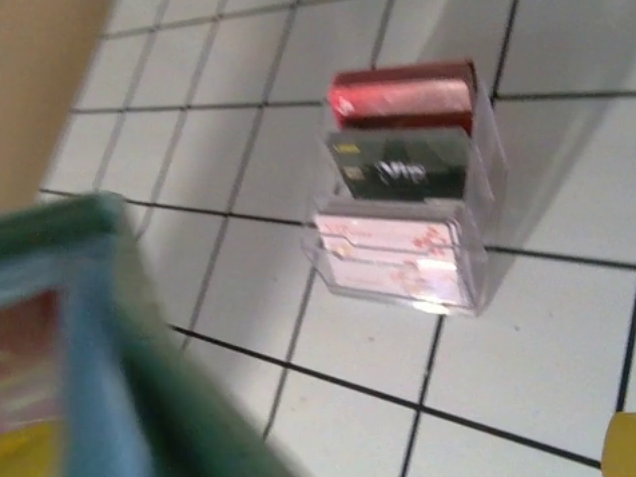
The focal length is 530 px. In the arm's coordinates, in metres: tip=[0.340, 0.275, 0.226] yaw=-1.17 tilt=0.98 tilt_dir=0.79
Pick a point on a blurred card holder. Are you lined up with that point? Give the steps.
Blurred card holder: at (104, 366)
Going straight down, the gripper lands at: (344, 446)
Error right in the picture: about -0.023 m
Error up in the picture: about 0.011 m
Picture right, in the arm's axes = (cos(yaw), sin(yaw)) = (cos(-1.17), sin(-1.17)) = (0.390, -0.921)
Picture up, in the arm's axes = (-sin(yaw), cos(yaw)) = (0.921, 0.390)
Move = error right * picture right + error up * picture up = -0.023 * (0.390, -0.921) + 0.011 * (0.921, 0.390) = (0.001, 0.025) m
Goal = tip + move = (0.340, 0.275) + (0.001, 0.025) = (0.341, 0.300) m
Length of the move = sqrt(0.001^2 + 0.025^2) = 0.025 m
Lined up (within 0.02 m)? 0.025 >= 0.02, so no
